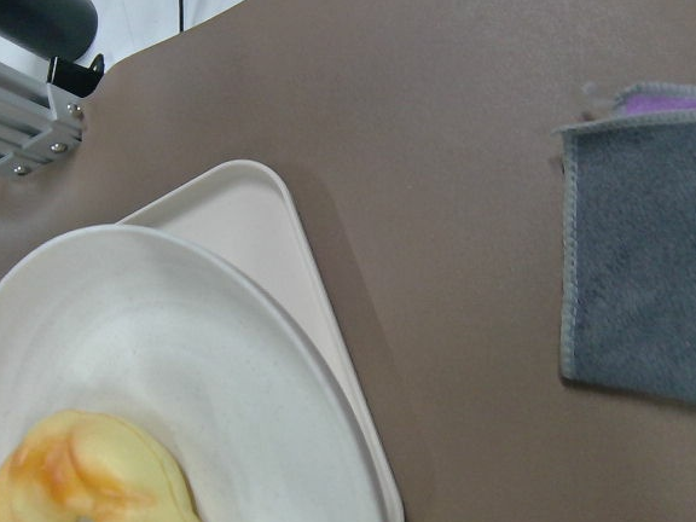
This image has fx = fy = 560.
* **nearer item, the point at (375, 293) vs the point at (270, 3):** point at (375, 293)
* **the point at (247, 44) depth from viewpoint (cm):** 34
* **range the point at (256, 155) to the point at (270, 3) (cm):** 9
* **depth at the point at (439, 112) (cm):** 29
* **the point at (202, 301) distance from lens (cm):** 20
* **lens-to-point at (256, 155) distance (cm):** 32
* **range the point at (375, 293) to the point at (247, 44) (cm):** 17
